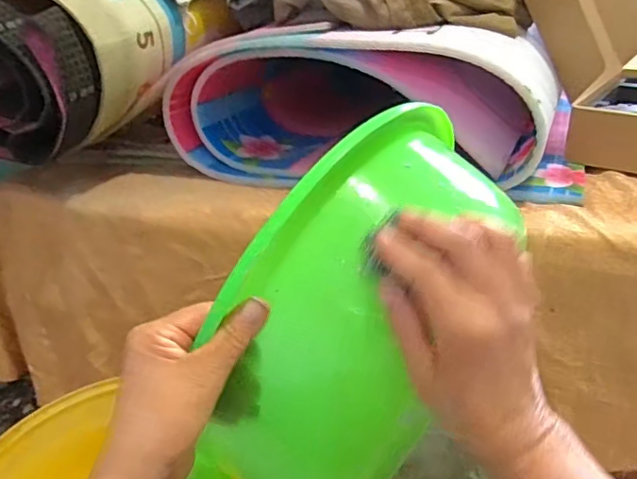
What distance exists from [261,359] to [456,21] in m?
0.55

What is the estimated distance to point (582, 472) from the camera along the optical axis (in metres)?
0.27

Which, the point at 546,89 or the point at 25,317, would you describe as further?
the point at 25,317

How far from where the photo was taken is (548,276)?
0.63m

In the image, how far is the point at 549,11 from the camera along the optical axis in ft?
2.43

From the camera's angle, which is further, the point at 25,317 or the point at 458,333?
the point at 25,317

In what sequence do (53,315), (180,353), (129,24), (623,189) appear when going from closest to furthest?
(180,353) < (623,189) < (129,24) < (53,315)

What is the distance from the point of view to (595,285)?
0.62 metres

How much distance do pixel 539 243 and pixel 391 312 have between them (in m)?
0.38

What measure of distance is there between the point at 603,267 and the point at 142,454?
1.750 ft

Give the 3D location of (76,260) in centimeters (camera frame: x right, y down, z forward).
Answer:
(-39.6, 3.5, 94.5)

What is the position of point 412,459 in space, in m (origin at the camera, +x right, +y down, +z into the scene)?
(0.127, 0.292, 0.717)

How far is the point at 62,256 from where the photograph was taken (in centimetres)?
95.8

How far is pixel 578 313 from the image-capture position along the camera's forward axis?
643mm

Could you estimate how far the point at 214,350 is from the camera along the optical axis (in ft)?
1.07

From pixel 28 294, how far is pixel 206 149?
427 mm

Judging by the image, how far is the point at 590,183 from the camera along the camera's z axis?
2.410 feet

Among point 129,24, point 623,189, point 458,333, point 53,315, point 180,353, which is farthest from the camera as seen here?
point 53,315

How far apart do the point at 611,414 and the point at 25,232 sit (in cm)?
95.1

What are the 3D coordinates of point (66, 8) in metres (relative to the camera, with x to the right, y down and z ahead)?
(-0.333, -0.308, 0.764)

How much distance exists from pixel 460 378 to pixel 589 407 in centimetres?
50.8

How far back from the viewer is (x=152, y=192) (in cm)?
88.2

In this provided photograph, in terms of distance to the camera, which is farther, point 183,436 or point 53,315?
point 53,315
